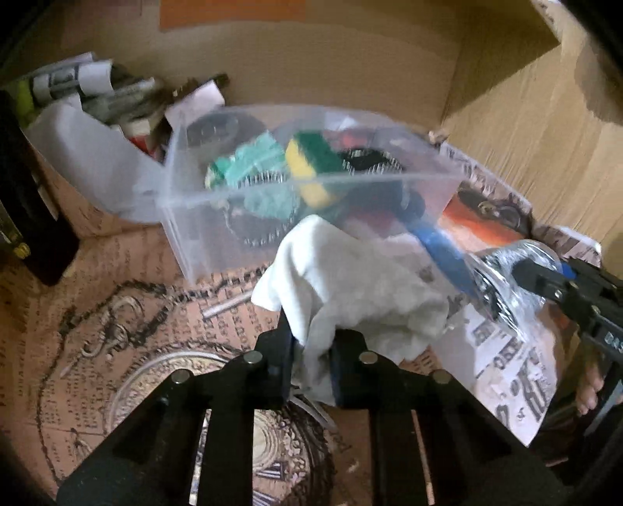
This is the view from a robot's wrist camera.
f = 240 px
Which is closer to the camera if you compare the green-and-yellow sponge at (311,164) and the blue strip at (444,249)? green-and-yellow sponge
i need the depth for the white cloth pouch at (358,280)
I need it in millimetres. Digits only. 100
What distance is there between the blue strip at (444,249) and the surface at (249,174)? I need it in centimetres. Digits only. 19.8
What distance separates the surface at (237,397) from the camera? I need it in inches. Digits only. 2.3
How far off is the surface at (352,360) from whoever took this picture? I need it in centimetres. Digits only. 7.6
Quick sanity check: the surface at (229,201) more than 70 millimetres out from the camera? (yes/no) yes
